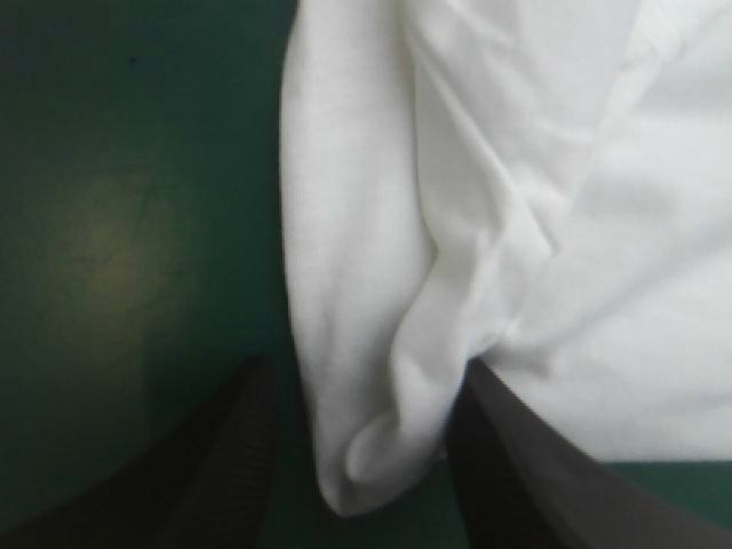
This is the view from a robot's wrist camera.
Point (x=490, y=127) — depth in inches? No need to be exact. 4
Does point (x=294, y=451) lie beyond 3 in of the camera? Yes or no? Yes.
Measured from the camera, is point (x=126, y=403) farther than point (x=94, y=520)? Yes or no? Yes.
